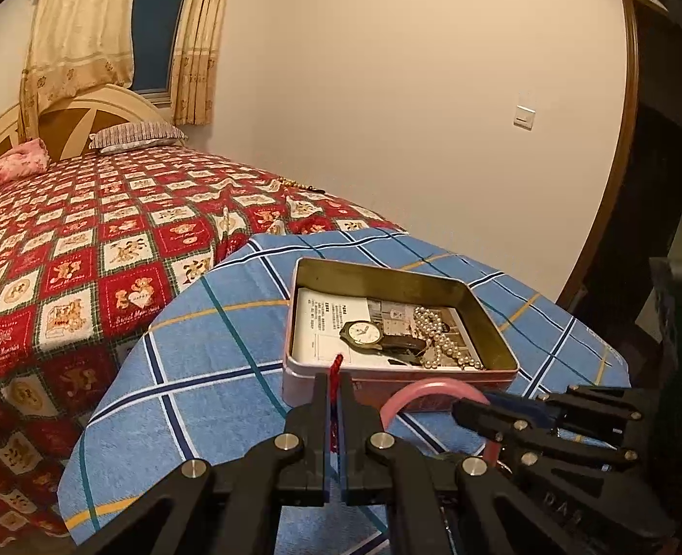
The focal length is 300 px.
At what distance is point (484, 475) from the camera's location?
0.058 m

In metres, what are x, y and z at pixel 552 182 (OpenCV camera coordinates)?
(0.900, -0.427, 0.993)

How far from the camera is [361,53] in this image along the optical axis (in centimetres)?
138.5

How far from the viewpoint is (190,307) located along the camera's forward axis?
10.40 inches

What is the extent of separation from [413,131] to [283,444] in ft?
5.141

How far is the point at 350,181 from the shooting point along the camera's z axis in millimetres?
1722

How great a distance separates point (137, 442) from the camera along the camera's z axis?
5.33 inches

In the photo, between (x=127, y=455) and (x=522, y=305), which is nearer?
(x=127, y=455)

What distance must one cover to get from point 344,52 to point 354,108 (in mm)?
410

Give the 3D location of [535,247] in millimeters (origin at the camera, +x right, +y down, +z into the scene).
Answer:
(866, -151, 1127)

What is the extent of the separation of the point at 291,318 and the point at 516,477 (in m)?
0.180

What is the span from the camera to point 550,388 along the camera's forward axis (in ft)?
0.844

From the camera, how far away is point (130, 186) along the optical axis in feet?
2.145

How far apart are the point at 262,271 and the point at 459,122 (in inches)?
51.23

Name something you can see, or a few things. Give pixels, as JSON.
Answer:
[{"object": "red cord", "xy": [336, 366]}]

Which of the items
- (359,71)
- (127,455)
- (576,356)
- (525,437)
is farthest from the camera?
(359,71)

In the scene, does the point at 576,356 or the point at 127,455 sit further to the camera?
the point at 576,356

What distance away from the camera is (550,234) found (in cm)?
106.4
